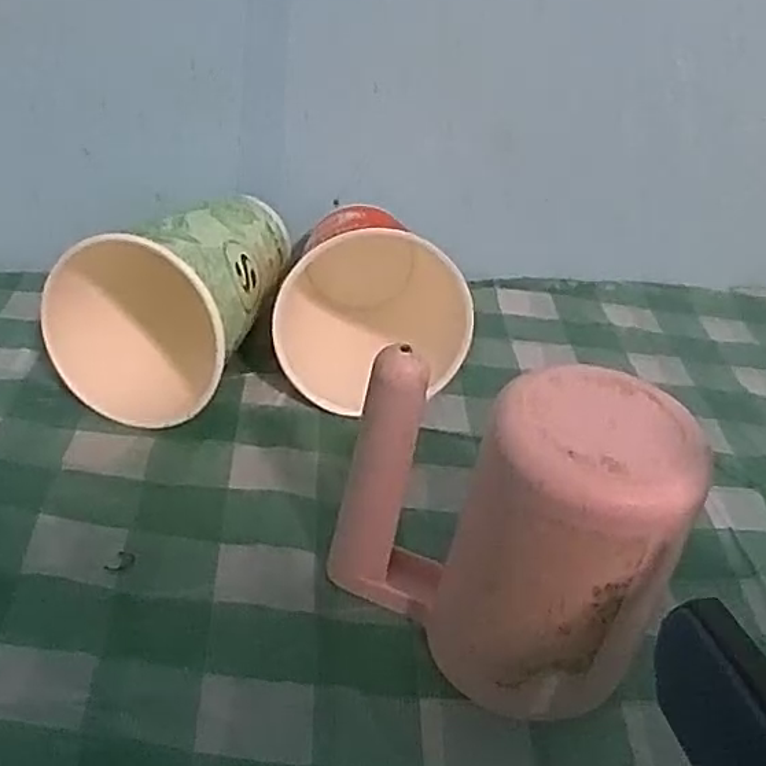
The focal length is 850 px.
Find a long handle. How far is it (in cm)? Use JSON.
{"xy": [386, 482], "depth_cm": 27.0}
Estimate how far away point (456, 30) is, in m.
0.432
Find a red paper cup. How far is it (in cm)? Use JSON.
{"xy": [372, 310], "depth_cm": 42.1}
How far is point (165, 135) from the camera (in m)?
0.452
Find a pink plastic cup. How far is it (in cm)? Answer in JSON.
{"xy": [562, 544], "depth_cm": 21.5}
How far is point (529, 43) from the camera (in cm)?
43.8
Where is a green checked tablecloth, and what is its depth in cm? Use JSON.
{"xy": [88, 750], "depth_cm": 22.9}
